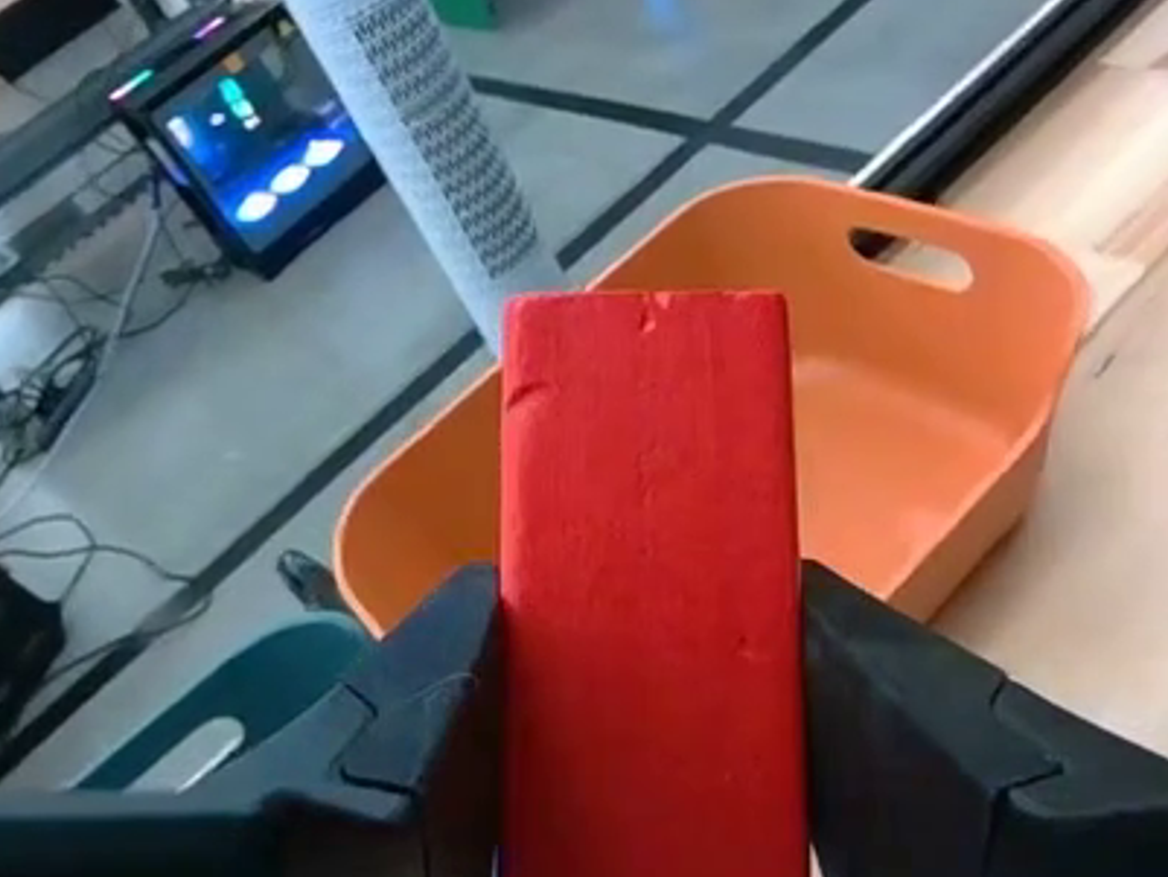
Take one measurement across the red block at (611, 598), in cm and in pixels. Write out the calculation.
Actual size ≈ 2.9 cm
Edge pixels: (502, 598), (799, 598)
Size in the image = 799 − 502 = 297 px
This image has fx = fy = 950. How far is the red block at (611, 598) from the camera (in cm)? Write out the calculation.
Depth = focal length × actual size ÷ size in the image = 950 × 2.9 ÷ 297 = 9.3 cm
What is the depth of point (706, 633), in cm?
9.0
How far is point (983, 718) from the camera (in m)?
0.068
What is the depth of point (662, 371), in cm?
9.6
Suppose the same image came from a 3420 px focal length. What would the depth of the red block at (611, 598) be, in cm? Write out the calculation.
Depth = focal length × actual size ÷ size in the image = 3420 × 2.9 ÷ 297 = 33.4 cm
